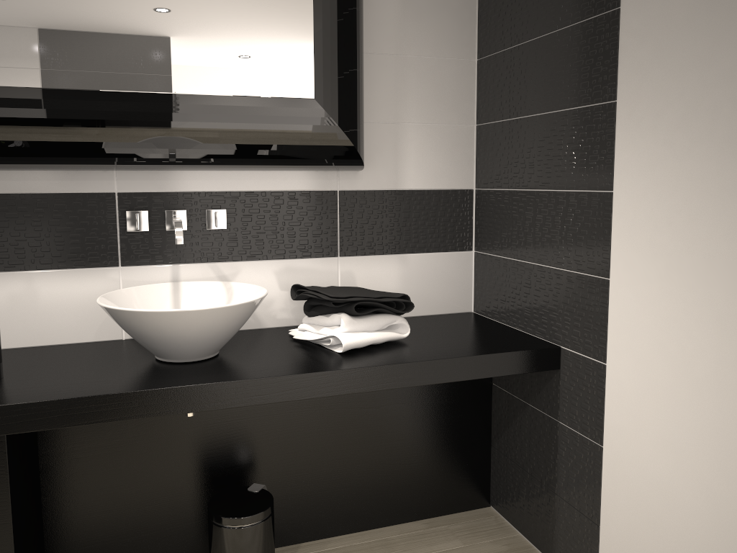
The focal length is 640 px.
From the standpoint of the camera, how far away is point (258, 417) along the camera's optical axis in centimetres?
244

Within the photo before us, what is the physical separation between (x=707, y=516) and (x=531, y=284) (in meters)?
0.99

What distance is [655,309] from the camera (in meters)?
1.87

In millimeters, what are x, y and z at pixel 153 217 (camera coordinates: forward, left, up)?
(2417, 814, 146)

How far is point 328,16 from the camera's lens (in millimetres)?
2302

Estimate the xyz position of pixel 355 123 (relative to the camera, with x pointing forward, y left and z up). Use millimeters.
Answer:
(2421, 51, 501)

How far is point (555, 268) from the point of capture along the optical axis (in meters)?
2.31

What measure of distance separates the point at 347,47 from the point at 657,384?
61.2 inches

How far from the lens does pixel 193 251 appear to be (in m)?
2.48

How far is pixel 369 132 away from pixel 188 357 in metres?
1.19

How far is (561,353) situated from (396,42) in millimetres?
1415

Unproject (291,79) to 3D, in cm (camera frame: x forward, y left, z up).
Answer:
(227, 28, 63)

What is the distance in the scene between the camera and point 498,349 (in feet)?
7.42

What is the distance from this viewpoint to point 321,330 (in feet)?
7.67

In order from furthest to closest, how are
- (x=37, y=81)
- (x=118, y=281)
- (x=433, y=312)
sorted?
(x=433, y=312) > (x=118, y=281) > (x=37, y=81)

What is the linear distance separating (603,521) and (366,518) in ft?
3.17

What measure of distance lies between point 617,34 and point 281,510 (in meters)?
2.09

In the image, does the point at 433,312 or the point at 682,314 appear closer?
the point at 682,314

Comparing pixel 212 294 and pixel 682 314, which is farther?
pixel 212 294

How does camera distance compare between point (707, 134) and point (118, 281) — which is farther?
point (118, 281)

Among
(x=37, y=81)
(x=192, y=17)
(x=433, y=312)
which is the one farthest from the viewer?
(x=433, y=312)

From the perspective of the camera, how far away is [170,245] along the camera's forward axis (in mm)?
2449

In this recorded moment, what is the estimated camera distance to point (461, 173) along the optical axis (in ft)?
9.26
